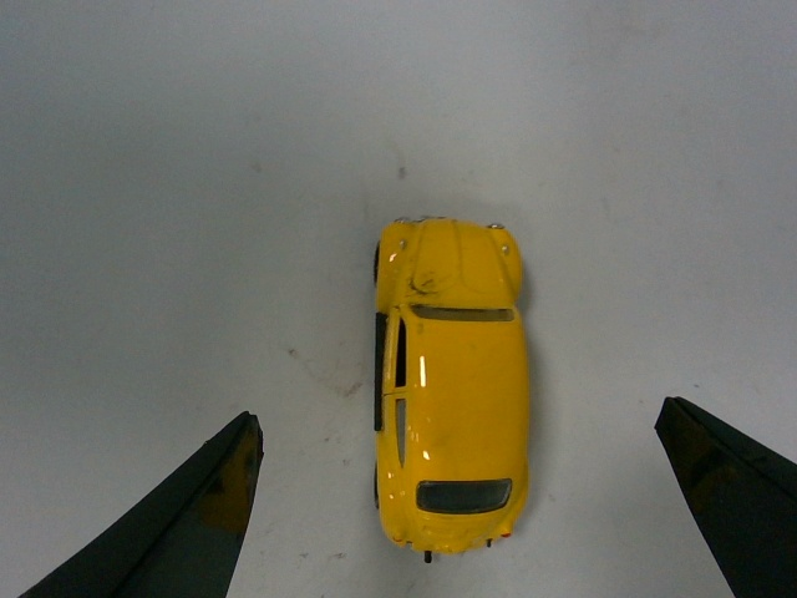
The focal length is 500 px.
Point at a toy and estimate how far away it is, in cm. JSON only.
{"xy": [452, 366], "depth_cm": 13.5}
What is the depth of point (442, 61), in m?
0.197
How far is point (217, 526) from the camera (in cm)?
8.5
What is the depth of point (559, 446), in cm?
16.7
